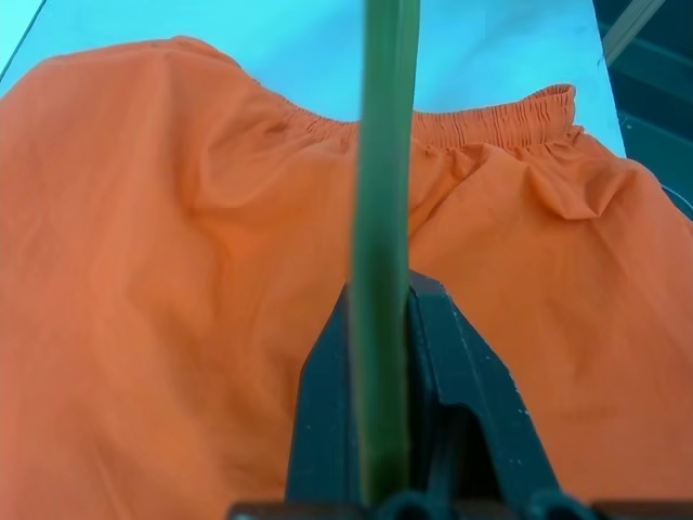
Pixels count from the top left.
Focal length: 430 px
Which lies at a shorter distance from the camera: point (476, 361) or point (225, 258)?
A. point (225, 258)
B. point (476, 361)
B
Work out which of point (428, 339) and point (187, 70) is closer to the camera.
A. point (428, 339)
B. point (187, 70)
A
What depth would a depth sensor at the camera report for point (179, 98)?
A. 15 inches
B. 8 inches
B
